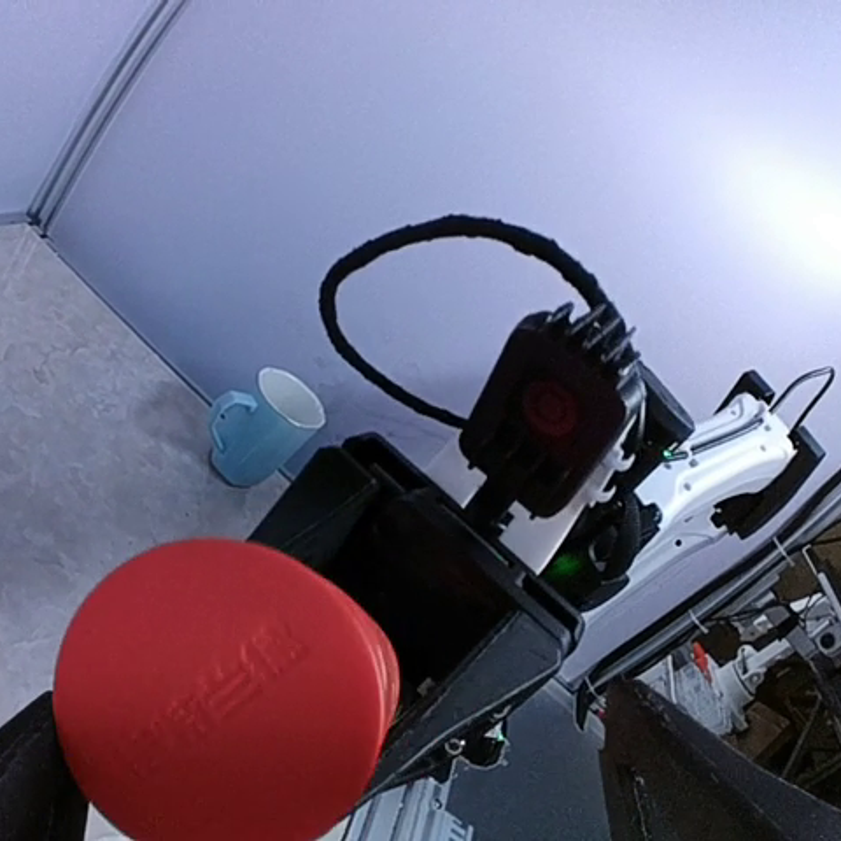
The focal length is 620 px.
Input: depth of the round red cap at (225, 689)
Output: 3.2 inches.
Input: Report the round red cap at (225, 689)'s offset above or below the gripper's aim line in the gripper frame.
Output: Up by 0.7 inches.
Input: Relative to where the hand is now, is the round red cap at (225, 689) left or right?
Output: Left.
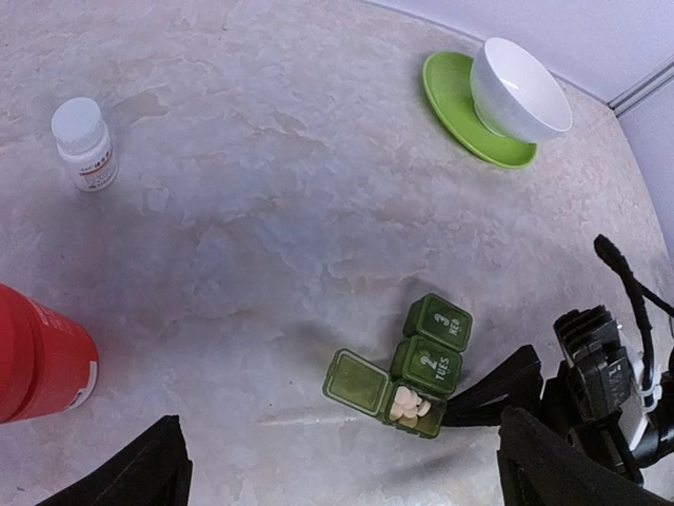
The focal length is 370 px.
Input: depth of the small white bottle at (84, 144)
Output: 6.3 inches.
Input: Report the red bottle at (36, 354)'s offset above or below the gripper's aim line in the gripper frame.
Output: Up by 0.6 inches.
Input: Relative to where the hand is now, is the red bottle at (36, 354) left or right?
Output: Left.
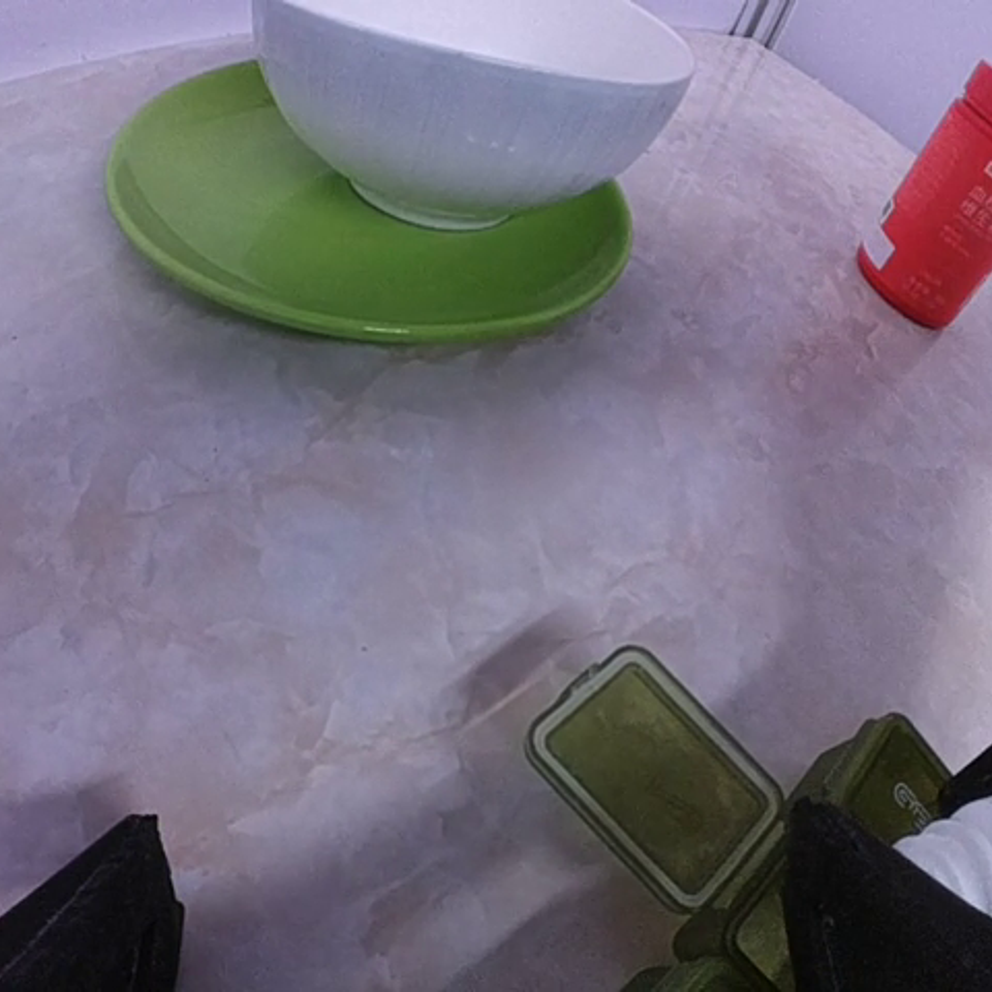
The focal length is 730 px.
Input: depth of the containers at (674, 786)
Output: 4.2 inches.
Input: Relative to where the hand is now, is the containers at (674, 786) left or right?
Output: Right.
